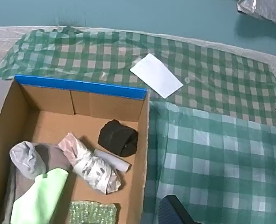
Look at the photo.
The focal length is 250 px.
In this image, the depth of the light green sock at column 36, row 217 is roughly 12 in.
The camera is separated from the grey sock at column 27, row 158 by 14 in.
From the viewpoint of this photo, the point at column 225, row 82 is 40 in away.
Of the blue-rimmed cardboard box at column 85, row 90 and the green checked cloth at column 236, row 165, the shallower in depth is the blue-rimmed cardboard box.
